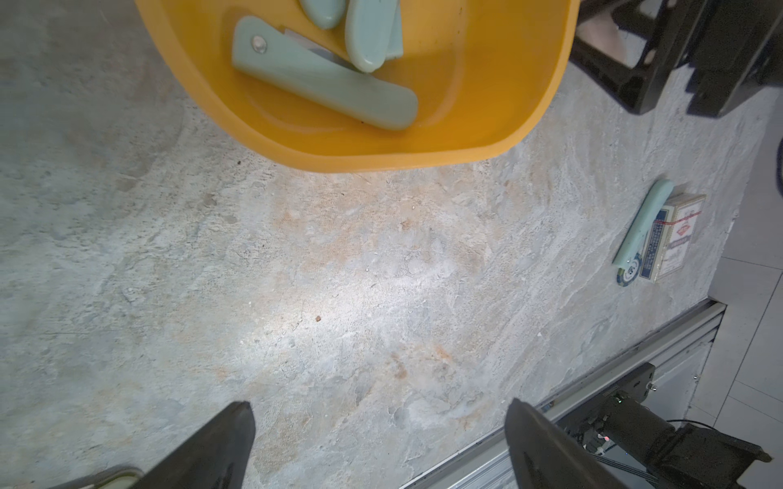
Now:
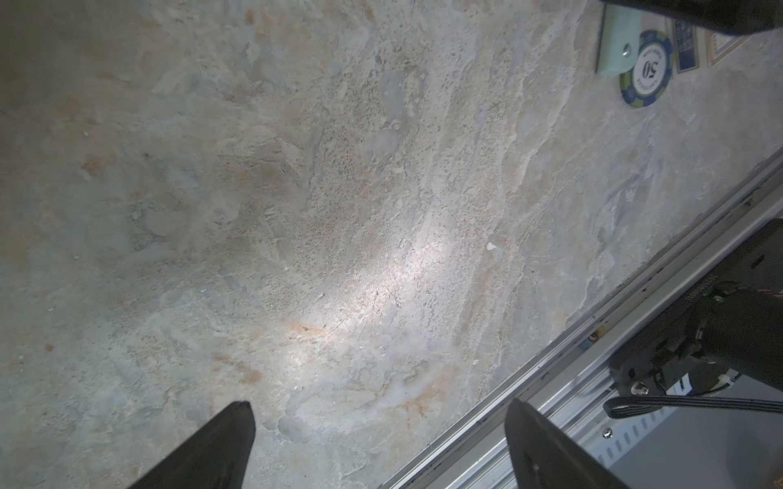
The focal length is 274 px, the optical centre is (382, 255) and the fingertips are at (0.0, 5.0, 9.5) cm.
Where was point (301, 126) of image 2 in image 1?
[498, 241]
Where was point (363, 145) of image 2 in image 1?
[516, 260]
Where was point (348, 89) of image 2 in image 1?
[524, 231]
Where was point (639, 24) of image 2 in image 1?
[637, 248]
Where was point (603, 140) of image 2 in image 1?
[602, 296]
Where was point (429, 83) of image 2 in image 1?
[554, 241]
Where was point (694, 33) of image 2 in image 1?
[653, 263]
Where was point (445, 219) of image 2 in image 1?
[529, 312]
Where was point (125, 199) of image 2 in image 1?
[408, 247]
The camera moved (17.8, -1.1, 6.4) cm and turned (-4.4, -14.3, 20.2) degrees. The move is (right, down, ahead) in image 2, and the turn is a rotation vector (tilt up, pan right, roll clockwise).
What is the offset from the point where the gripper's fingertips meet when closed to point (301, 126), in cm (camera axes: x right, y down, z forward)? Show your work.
Match in image 1: (498, 241)
Lens distortion: small
With the camera's turn undone = (498, 241) rotated by (4.4, 14.3, -20.2) degrees = (572, 157)
Shift in x = 572 − 301 = 271 px
Pixels from centre = 572 − 382 = 190 px
Depth = (focal length × move right − pixels from centre × move ahead) ÷ shift = (274 × 17.8 − 190 × 6.4) ÷ 271 = (4877.2 − 1216) ÷ 271 = 3661.2 ÷ 271 = 13.5 cm
Right of the camera ≈ -4.0 cm
Down from the camera ≈ -6.0 cm
From the fingertips = (right, down, depth) − fingertips = (-4.0, -6.0, 13.5) − (0.0, 5.0, 9.5) = (-4.0, -11.0, 4.0) cm
Between the fingers? no
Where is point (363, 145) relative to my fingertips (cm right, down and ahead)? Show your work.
Match in image 1: (516, 260)
Lens distortion: small
With the camera's turn undone = (516, 260) rotated by (4.4, 14.3, -20.2) degrees = (603, 169)
Shift in x = 603 − 363 = 240 px
Pixels from centre = 603 − 382 = 221 px
Depth = (focal length × move right − pixels from centre × move ahead) ÷ shift = (274 × 17.8 − 221 × 6.4) ÷ 240 = (4877.2 − 1414.4) ÷ 240 = 3462.8 ÷ 240 = 14.4 cm
Right of the camera ≈ -1.0 cm
Down from the camera ≈ -5.4 cm
From the fingertips = (right, down, depth) − fingertips = (-1.0, -5.4, 14.4) − (0.0, 5.0, 9.5) = (-1.0, -10.4, 4.9) cm
Between the fingers? no
